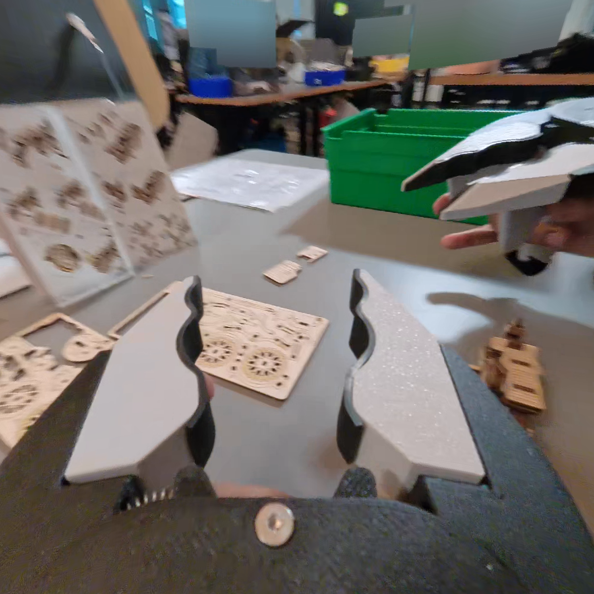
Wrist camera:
measured depth of the spot at pixel (506, 477): 2.4 in
nearer to lens (the spot at pixel (81, 477) / the spot at pixel (506, 241)): The spot at pixel (81, 477)
the spot at pixel (318, 539) observed depth: 1.9 in
depth reading for the spot at pixel (550, 411): 8.2 in
camera range to the spot at pixel (174, 276): 13.5 in
